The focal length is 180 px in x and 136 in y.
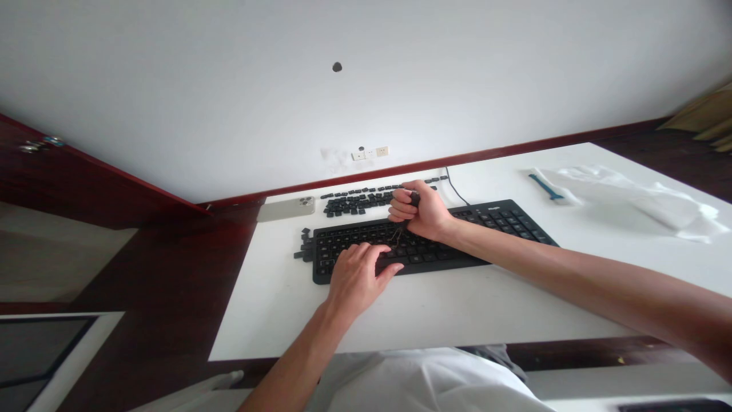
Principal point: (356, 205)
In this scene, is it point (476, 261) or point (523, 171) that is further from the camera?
point (523, 171)

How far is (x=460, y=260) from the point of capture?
30.3 centimetres

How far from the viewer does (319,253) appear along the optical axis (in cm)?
37.0

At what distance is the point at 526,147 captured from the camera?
124.5 centimetres

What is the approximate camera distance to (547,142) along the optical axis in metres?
1.24

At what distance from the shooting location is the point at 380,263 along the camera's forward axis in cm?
32.9

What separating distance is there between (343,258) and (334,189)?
27.4 centimetres

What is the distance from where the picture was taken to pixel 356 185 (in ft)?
1.65

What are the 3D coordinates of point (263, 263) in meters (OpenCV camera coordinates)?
(-0.202, 0.168, 0.384)

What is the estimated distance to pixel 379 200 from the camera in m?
0.44

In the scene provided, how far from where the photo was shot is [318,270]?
347 mm

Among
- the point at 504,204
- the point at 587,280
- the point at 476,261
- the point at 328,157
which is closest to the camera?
the point at 587,280

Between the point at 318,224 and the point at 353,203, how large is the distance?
0.11 m

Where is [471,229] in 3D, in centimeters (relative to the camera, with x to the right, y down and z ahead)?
(16.0, 4.5, 24.7)

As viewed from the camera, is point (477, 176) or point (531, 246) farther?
point (477, 176)

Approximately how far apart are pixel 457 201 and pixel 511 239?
0.17 metres

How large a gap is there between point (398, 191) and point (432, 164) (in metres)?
1.18

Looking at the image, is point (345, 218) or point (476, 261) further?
point (345, 218)

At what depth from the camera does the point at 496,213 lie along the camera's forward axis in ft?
1.12

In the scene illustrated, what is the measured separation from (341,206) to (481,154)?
53.67 inches

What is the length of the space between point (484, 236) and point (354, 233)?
229 millimetres

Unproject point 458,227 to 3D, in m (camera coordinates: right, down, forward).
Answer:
(0.145, 0.042, 0.251)

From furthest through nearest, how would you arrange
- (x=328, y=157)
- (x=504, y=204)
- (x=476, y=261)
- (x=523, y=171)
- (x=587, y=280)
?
1. (x=328, y=157)
2. (x=523, y=171)
3. (x=504, y=204)
4. (x=476, y=261)
5. (x=587, y=280)
